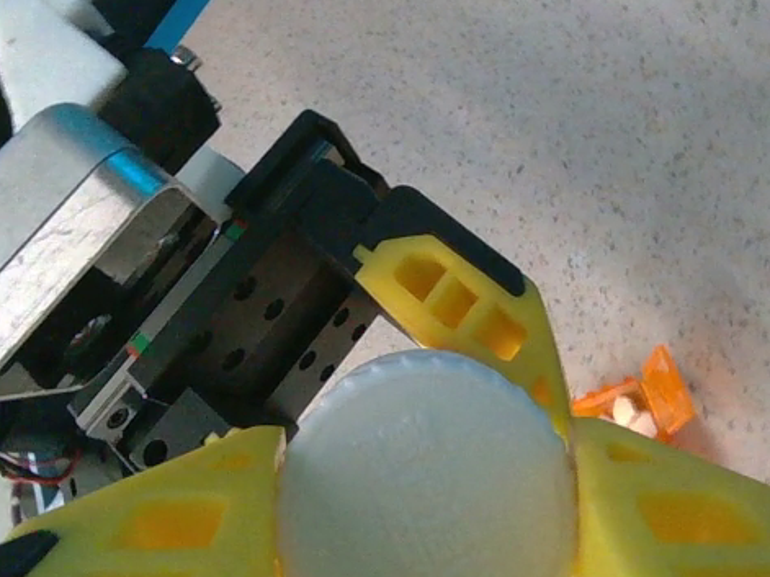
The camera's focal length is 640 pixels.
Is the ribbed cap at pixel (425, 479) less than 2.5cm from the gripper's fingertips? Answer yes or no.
Yes.
